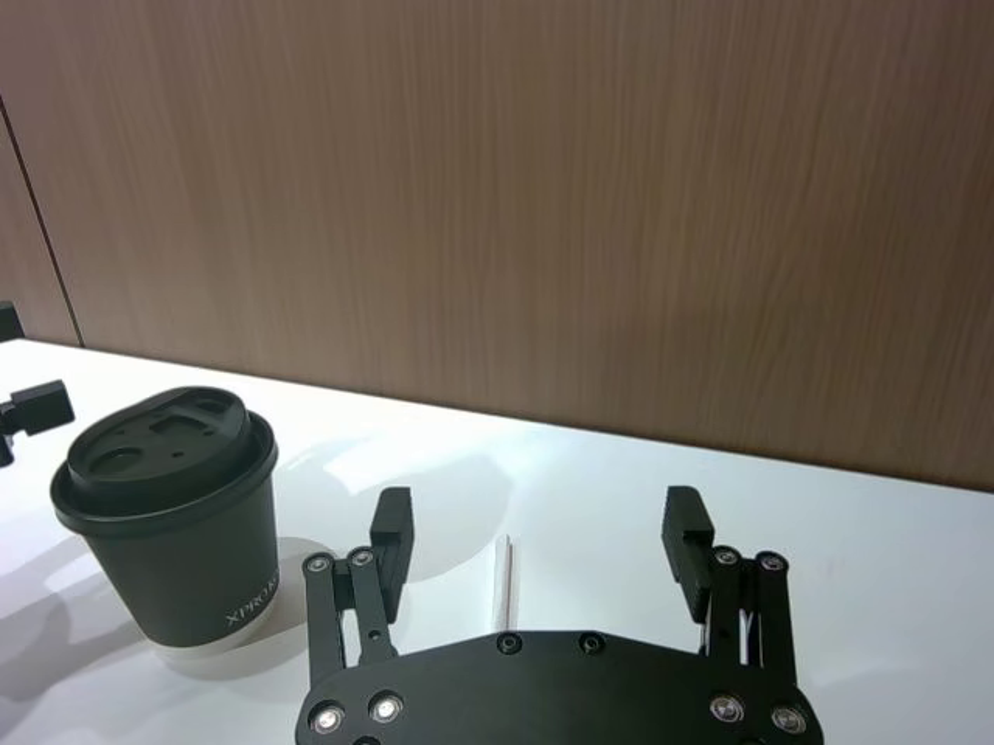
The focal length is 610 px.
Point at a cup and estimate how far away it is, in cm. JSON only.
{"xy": [163, 485], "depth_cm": 23.3}
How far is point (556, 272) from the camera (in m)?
0.417
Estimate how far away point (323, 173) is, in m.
0.443
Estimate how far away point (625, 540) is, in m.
0.352
